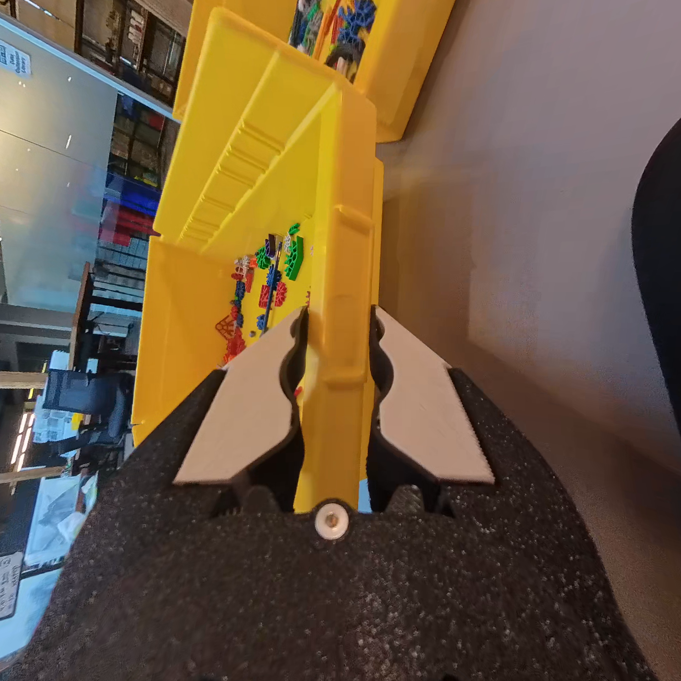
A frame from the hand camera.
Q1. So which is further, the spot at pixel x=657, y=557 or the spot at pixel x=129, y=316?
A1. The spot at pixel x=129, y=316.

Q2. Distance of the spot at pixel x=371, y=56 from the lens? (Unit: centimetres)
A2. Roughly 14.8 cm.

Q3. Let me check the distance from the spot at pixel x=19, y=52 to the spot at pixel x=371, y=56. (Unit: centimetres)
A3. Roughly 439.3 cm.

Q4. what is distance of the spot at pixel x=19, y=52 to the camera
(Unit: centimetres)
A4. Roughly 251.0 cm.

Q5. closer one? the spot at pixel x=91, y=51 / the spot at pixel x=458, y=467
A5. The spot at pixel x=458, y=467.

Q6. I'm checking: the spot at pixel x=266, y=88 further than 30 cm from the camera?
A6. No.

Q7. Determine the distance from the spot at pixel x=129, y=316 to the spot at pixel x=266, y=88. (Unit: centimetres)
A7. Roughly 590.5 cm.

